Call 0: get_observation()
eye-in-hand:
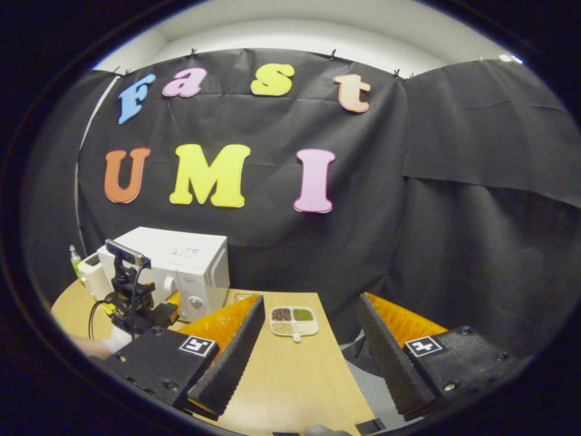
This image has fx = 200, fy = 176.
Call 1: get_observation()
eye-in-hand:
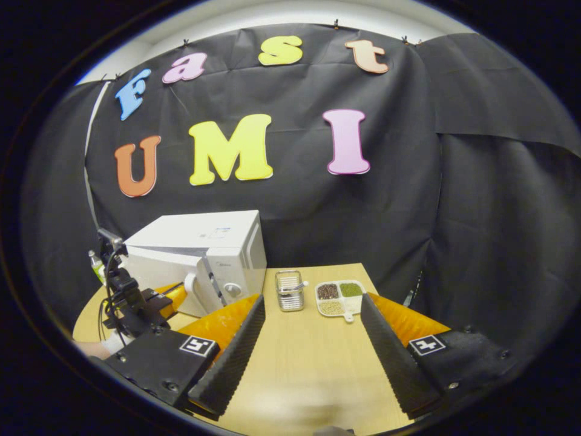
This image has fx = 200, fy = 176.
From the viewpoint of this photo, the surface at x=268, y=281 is 0.66 m away.
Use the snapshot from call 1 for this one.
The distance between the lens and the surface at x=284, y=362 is 0.32 m.
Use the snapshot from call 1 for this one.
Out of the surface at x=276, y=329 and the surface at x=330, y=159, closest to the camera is the surface at x=276, y=329.
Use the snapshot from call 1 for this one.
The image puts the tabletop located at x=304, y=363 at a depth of 0.32 m.
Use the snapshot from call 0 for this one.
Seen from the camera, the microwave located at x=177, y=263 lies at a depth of 0.46 m.
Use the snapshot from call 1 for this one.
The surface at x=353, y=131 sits 0.66 m from the camera.
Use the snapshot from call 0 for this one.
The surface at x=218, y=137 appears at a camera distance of 0.76 m.
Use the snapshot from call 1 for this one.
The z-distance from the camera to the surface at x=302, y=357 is 0.34 m.
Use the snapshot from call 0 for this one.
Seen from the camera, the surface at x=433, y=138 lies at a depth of 0.60 m.
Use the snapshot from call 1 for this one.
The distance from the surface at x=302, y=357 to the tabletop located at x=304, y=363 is 0.02 m.
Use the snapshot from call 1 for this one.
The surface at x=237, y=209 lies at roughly 0.79 m from the camera.
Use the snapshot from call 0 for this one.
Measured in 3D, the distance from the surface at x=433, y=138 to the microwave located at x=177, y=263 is 1.06 m.
